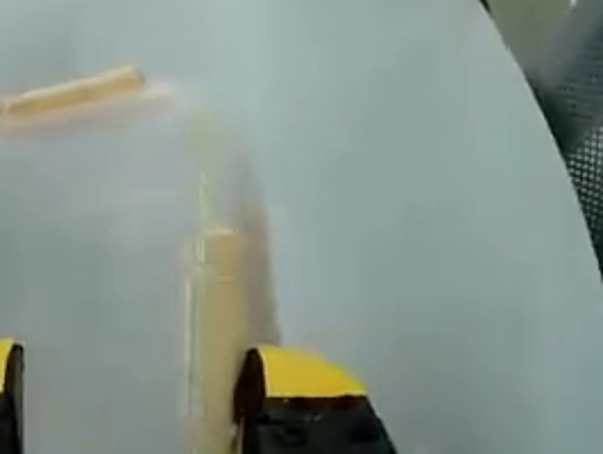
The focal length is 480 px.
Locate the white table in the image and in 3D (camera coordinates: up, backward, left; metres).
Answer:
(372,89), at (0.063, -0.224, -0.036)

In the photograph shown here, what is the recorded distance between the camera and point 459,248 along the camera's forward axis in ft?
0.640

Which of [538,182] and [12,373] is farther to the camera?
[538,182]

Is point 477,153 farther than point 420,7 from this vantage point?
No

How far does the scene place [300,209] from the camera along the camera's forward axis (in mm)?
208

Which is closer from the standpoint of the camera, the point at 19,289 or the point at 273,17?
the point at 19,289

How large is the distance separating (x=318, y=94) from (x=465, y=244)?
0.100 metres

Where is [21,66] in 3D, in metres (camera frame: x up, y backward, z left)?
(0.101, -0.258, 0.179)

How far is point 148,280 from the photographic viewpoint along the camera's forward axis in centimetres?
20.2

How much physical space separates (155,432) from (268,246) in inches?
3.55

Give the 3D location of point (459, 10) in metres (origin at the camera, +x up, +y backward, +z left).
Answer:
(0.109, -0.235, -0.094)

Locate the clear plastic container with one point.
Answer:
(100, 248)

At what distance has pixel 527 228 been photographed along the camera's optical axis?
0.194m

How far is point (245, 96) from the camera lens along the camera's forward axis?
0.231 m

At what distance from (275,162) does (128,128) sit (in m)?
0.081

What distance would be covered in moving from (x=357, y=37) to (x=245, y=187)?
9.9cm

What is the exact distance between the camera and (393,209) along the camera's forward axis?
204mm

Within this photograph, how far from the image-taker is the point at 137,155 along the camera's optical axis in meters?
0.225

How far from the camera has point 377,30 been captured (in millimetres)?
236

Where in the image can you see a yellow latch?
(66, 96)
